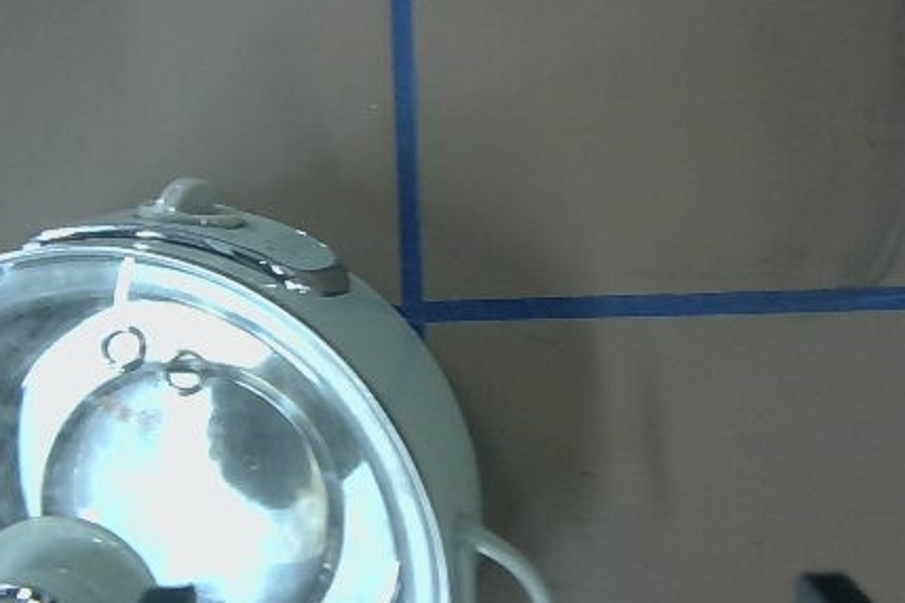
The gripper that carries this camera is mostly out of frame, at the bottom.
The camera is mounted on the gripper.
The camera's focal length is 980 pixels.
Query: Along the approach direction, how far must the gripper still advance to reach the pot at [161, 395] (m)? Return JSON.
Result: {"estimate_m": 0.261}
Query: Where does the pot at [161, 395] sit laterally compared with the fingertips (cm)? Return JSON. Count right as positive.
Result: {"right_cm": -12.3}
